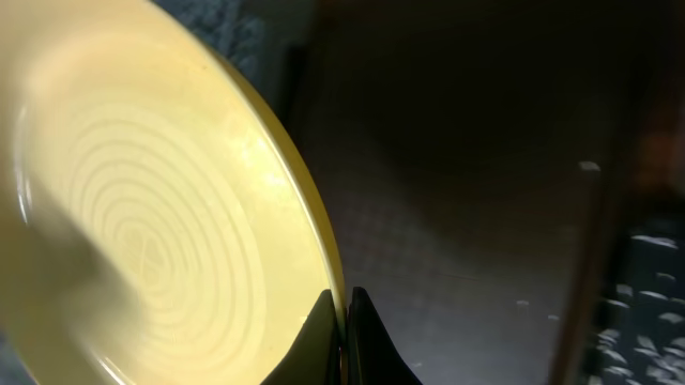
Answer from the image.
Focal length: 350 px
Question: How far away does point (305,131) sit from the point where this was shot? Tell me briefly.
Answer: The camera is 39.1 centimeters from point (305,131).

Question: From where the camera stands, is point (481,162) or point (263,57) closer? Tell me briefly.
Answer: Point (481,162), by the look of it.

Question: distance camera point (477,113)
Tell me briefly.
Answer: 27.7 centimeters or so.

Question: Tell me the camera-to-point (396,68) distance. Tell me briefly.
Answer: Somewhere near 32.9 centimeters.

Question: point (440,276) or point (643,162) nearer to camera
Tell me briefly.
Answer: Point (643,162) is nearer the lens.

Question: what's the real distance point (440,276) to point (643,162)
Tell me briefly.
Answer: I get 15.2 centimeters.

